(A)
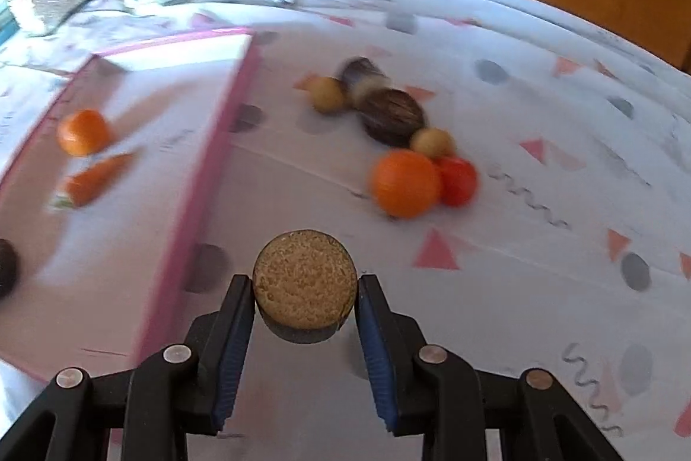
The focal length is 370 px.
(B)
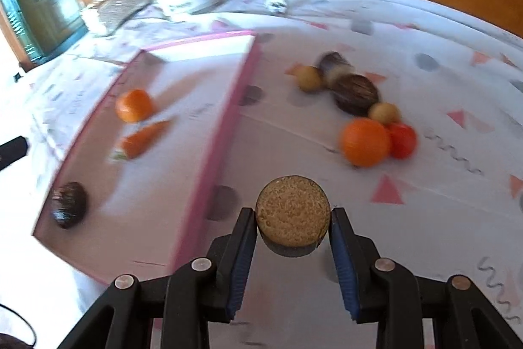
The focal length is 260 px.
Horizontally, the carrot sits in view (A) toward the left.
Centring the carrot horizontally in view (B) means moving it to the right.
